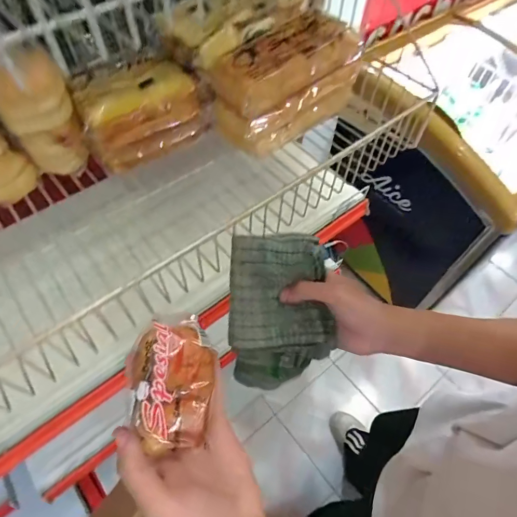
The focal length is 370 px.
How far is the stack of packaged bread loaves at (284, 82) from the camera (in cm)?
58.6
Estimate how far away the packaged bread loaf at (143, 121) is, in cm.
55.5
